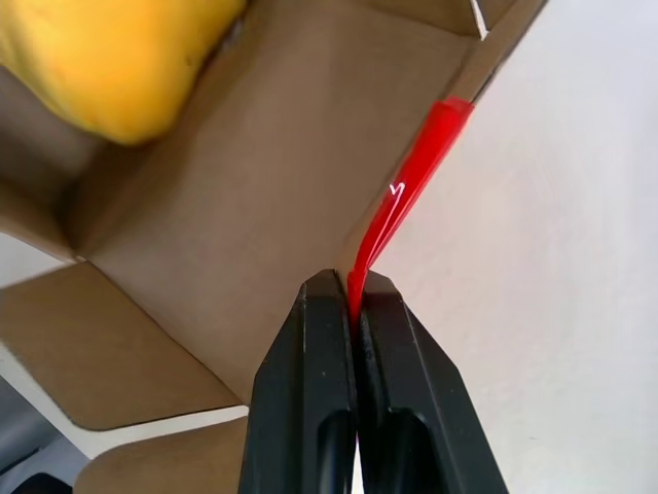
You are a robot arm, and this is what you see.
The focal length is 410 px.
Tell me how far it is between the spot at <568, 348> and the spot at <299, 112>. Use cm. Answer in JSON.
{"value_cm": 14.7}
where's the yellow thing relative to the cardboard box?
Inside the box
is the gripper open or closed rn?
Closed, or nearly so
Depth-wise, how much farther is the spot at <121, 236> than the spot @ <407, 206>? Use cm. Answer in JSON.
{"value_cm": 9.6}
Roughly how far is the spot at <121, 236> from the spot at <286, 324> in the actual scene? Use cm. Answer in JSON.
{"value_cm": 12.3}
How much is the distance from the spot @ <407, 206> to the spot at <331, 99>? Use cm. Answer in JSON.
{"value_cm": 9.8}
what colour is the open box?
The box is brown.
